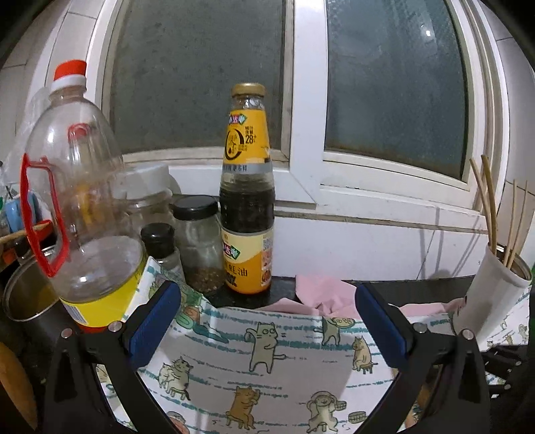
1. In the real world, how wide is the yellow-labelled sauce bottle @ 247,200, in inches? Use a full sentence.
The yellow-labelled sauce bottle @ 247,200 has a width of 2 in.
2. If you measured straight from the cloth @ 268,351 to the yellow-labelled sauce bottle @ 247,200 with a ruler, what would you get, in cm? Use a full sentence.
In the real scene, the cloth @ 268,351 and the yellow-labelled sauce bottle @ 247,200 are separated by 15 cm, point to point.
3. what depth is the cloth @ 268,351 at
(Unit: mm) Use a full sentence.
From the lens, the cloth @ 268,351 is about 170 mm away.
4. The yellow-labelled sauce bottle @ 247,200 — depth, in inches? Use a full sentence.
From the viewpoint of this photo, the yellow-labelled sauce bottle @ 247,200 is 8 in away.
